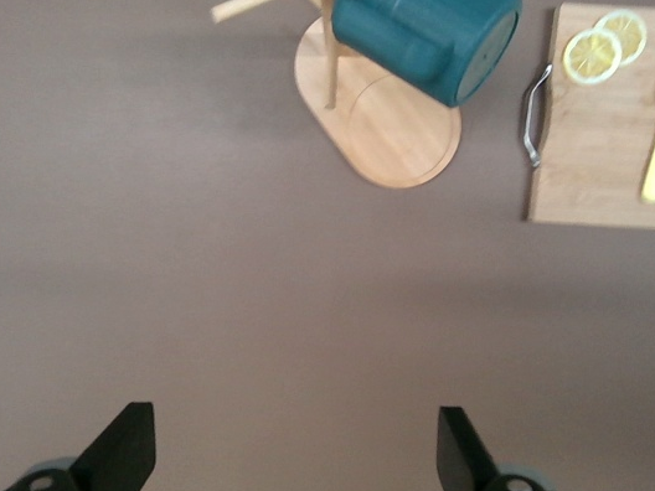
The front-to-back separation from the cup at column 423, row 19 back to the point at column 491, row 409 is 33 cm.
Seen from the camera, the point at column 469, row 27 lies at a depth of 28 cm.
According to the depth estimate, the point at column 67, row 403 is 63 cm from the camera.
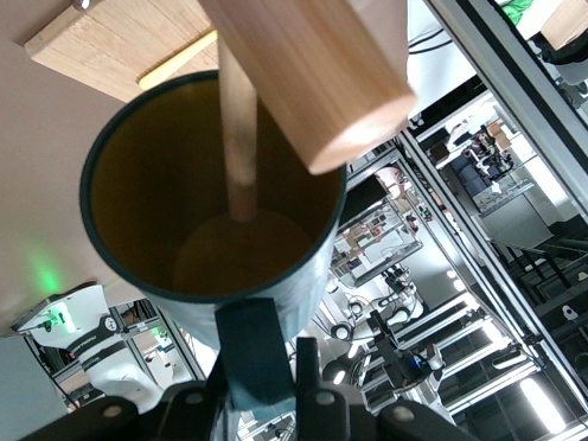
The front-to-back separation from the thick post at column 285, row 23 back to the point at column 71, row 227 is 73 cm.
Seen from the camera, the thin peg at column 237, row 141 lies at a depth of 13 cm.
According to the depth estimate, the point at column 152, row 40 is 46 cm from the camera.
